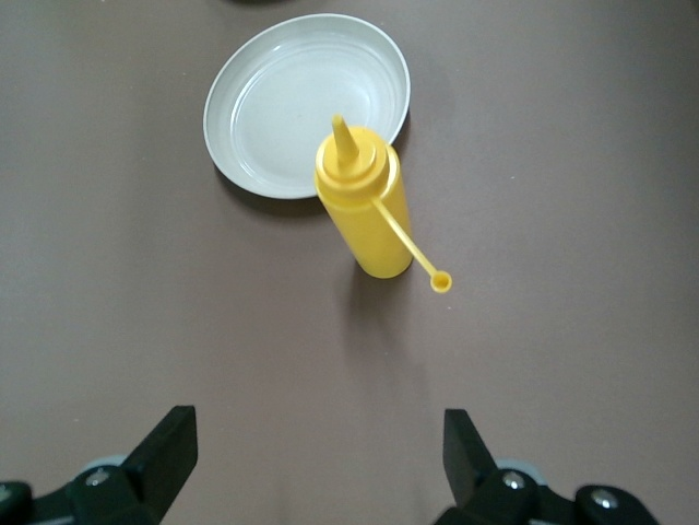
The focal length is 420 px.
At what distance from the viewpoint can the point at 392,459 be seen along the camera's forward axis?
307 millimetres

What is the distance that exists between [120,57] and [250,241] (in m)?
0.302

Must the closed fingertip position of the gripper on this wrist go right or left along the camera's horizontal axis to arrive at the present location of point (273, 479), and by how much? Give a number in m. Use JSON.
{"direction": "left", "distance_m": 0.049}

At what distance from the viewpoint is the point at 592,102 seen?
1.170ft

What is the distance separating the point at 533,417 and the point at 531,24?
0.347 metres

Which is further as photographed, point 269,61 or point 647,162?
point 269,61

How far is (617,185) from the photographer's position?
33.3cm

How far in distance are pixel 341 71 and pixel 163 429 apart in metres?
0.371

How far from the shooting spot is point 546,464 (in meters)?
0.287

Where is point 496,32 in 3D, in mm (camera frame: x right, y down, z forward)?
(136, -219, 397)

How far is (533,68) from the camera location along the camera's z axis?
37.7 cm

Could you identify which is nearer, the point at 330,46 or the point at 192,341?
the point at 192,341

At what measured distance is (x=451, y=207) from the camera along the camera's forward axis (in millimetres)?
355

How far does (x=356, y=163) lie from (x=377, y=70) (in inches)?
9.07

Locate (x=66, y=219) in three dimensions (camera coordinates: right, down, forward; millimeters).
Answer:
(-297, -47, 434)

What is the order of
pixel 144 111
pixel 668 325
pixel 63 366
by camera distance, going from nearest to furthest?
1. pixel 668 325
2. pixel 63 366
3. pixel 144 111

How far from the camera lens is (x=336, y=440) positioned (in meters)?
0.318

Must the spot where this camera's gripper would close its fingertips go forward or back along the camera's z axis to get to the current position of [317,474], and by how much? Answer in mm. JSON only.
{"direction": "forward", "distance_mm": 150}

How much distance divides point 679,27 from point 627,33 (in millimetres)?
39

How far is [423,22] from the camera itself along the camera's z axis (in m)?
0.417

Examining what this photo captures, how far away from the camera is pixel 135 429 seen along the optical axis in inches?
13.90

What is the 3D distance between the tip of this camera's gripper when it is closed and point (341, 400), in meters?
0.169

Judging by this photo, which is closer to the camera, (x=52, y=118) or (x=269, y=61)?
(x=269, y=61)

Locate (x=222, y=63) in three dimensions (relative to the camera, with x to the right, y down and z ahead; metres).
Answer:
(-0.141, -0.217, 0.455)

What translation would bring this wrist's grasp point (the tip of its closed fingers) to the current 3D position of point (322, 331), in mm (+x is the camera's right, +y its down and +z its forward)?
(-13, -5, 181)

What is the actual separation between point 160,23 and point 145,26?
1.8 centimetres

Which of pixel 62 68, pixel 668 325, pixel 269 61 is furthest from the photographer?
pixel 62 68
